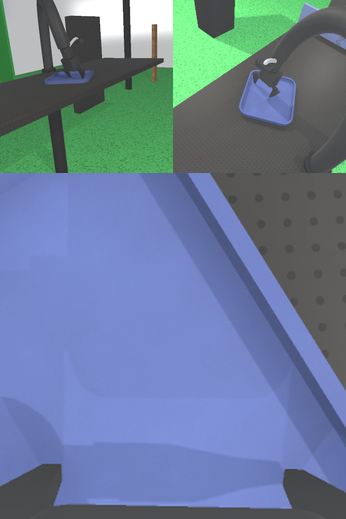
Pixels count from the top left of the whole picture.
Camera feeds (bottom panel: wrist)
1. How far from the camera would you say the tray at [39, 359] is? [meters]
About 0.159 m from the camera.
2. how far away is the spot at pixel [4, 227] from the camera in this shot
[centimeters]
Maybe 16.2 cm.
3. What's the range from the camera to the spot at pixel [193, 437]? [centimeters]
About 16.0 cm.
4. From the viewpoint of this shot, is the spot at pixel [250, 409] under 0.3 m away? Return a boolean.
True
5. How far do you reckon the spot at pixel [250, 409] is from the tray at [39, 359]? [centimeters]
Looks like 8.7 cm.
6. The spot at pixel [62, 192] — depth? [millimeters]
I'd say 164 mm.
